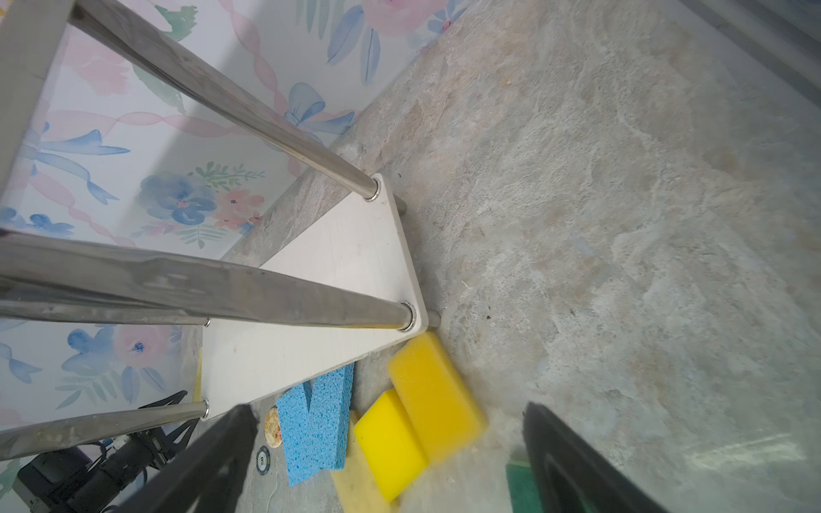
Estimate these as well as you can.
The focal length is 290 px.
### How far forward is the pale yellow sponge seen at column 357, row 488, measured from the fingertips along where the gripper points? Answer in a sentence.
Along the tool axis, the pale yellow sponge seen at column 357, row 488 sits beyond the tool tip by 13.1 cm.

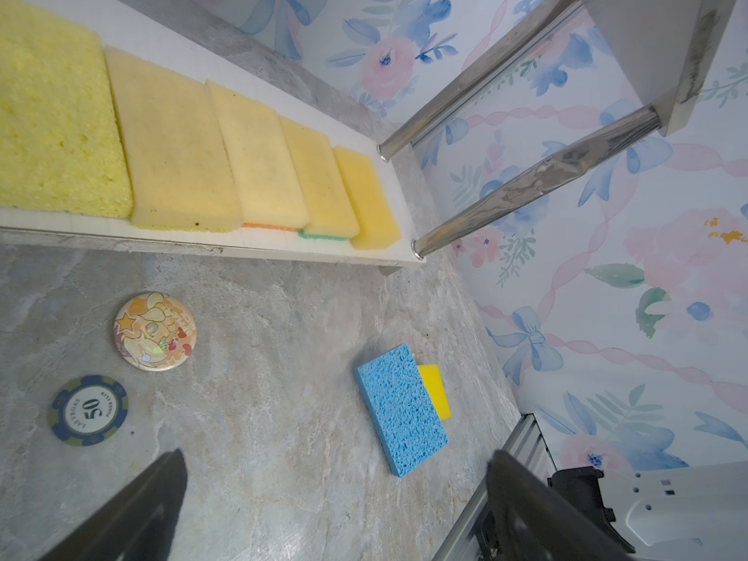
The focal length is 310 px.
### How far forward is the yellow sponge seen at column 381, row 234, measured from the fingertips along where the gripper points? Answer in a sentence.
Along the tool axis, the yellow sponge seen at column 381, row 234 sits beyond the tool tip by 28.0 cm.

